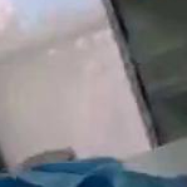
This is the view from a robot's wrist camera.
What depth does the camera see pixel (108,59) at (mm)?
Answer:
Around 1711 millimetres.
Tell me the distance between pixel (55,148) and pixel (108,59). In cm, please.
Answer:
Around 46.2 centimetres.
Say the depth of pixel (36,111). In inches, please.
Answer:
Around 70.8 inches.
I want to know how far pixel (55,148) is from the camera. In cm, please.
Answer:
Around 183.2 centimetres.
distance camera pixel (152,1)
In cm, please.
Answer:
Around 146.9 centimetres.
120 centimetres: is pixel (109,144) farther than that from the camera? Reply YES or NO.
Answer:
YES.
